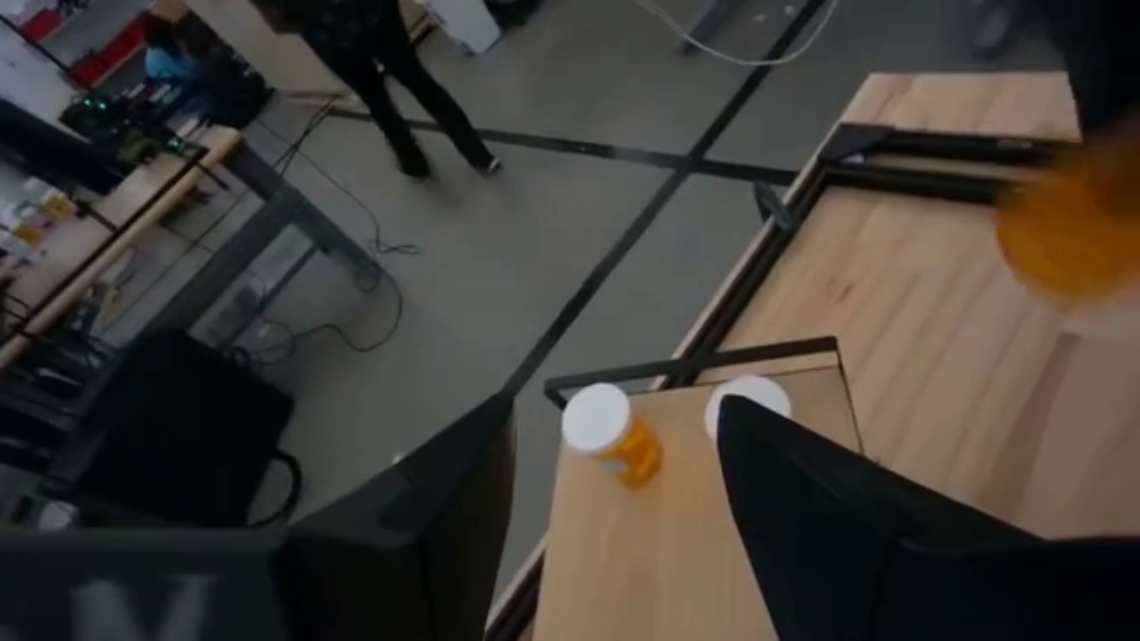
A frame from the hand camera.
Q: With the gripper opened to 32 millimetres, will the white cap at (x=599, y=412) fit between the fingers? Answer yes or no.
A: no
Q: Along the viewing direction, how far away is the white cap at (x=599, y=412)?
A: about 346 millimetres
